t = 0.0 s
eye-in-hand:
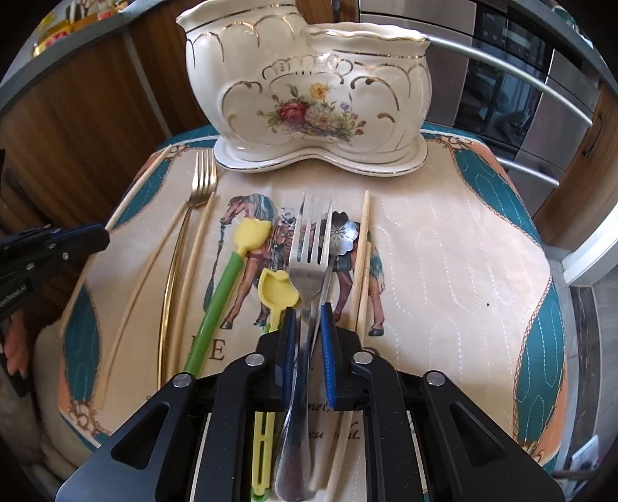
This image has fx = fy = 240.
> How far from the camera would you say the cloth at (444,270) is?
About 5.3 inches.
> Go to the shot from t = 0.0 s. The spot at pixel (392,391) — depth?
That's 2.4 inches.
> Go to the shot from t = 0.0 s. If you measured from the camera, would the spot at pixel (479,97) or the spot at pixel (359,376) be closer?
Going with the spot at pixel (359,376).
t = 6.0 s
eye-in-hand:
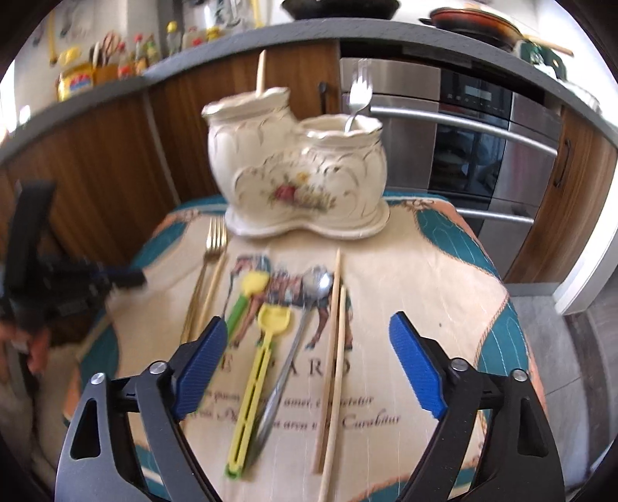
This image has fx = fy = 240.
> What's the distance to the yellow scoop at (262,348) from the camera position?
The depth is 6.4 inches.
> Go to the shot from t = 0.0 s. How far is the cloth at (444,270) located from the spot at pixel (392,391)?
The distance is about 4.0 inches.
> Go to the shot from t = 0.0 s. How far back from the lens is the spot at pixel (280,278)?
5.5 inches from the camera.
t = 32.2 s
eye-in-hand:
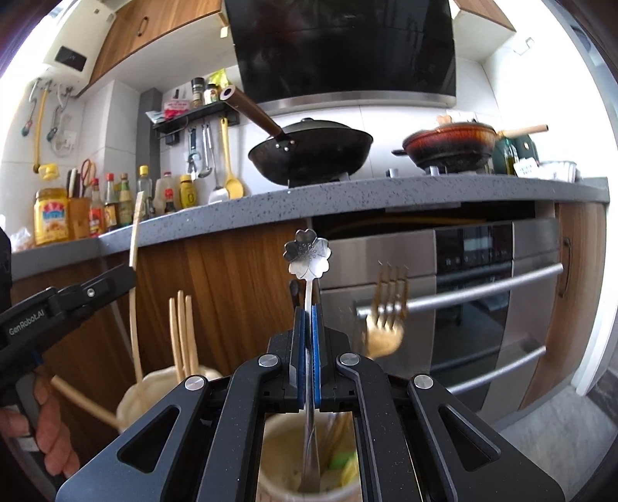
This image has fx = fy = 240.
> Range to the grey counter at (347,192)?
Approximately 12.6 inches.
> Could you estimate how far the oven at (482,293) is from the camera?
Around 12.4 inches.
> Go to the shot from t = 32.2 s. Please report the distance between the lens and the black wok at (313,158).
Its depth is about 21.1 inches.
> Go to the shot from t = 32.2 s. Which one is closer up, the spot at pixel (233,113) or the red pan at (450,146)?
I'd say the red pan at (450,146).
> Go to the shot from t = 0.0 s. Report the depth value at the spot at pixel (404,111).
4.6 inches, roughly.
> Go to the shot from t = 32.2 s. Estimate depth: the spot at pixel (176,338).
That's 5.7 inches.
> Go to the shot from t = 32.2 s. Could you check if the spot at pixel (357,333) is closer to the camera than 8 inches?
nope
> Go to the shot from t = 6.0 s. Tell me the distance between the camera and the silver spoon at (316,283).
Maybe 8.3 inches.
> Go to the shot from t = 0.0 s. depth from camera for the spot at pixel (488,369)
It's about 3.9 inches away.
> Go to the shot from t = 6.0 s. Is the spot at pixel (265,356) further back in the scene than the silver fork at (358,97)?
nope
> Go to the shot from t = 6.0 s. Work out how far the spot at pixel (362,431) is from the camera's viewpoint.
4.5 inches.
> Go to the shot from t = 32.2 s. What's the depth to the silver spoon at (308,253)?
5.5 inches from the camera.
